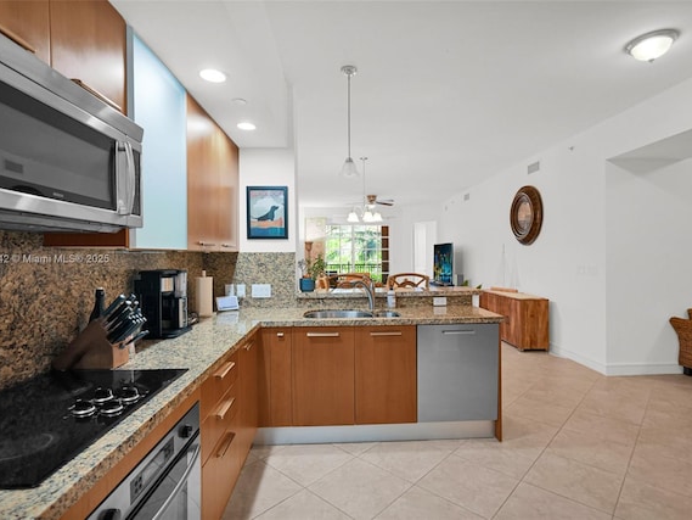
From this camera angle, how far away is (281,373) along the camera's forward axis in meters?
2.38

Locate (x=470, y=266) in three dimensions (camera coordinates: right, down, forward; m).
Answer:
(2.56, 0.12, 7.60)

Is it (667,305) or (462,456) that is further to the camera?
(667,305)

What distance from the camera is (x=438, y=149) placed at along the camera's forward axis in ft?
16.2

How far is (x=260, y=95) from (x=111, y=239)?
1.18 metres

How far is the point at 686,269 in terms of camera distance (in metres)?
3.96

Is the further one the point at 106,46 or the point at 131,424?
the point at 106,46

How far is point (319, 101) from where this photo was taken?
3.33m

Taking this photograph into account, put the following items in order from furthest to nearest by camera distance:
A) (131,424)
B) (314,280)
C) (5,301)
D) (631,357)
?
1. (631,357)
2. (314,280)
3. (5,301)
4. (131,424)

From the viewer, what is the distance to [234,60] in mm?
1717

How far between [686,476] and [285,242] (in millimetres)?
2943

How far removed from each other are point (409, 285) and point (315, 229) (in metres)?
6.28

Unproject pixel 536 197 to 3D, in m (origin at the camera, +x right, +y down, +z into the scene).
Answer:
(2.63, -0.86, 5.07)

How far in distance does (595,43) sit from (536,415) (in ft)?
8.94

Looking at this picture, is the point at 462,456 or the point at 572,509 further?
the point at 462,456

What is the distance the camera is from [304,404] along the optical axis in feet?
7.86

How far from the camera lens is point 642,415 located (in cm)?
291

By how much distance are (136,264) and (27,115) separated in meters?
1.28

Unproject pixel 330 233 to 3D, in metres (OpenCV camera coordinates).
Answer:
(-0.45, -0.75, 10.24)

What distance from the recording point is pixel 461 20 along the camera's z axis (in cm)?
219

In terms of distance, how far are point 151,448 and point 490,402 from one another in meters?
2.12

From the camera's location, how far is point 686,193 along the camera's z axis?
3.94 meters

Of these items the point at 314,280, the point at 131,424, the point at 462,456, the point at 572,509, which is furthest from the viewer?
the point at 314,280
